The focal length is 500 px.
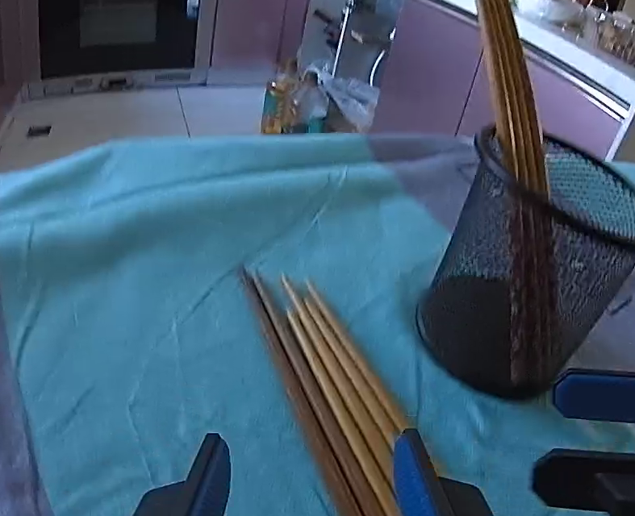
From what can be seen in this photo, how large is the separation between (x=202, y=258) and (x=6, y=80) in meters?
2.147

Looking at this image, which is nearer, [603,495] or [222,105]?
[603,495]

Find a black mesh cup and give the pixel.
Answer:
(540, 272)

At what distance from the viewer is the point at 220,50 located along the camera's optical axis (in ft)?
7.460

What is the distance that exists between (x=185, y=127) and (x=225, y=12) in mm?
663

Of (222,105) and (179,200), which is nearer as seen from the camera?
(179,200)

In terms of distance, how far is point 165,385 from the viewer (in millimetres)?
186

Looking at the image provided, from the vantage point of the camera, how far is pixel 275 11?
2.227m

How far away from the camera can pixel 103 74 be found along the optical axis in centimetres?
214.1

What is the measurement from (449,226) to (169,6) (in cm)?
222.1

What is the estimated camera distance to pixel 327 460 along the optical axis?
17.2 centimetres

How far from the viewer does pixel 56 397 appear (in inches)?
6.68

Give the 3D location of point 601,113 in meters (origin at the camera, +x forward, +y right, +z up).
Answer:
(0.735, 0.486, 0.264)

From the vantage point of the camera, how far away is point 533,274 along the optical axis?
179 millimetres

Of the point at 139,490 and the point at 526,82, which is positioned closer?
the point at 139,490

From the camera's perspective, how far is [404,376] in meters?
0.214

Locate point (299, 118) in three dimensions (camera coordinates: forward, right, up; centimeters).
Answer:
(184.2, -6.6, 53.4)

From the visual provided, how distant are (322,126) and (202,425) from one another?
5.858 ft
